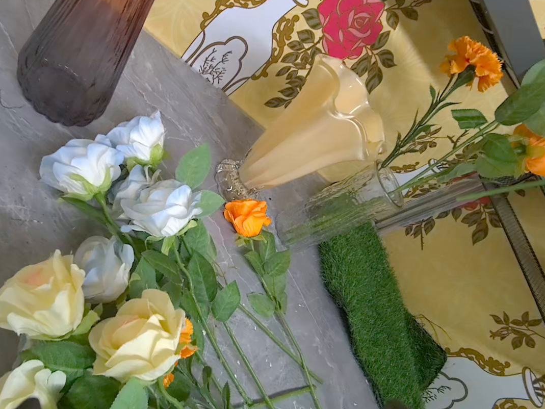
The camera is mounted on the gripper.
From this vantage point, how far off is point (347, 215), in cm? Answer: 57.8 cm
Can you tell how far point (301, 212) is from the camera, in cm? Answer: 62.3 cm
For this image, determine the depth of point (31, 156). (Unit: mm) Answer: 326 mm
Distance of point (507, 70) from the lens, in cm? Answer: 59.5 cm
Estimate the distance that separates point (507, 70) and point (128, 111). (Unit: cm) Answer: 56.2 cm
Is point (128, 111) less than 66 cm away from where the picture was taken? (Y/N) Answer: Y
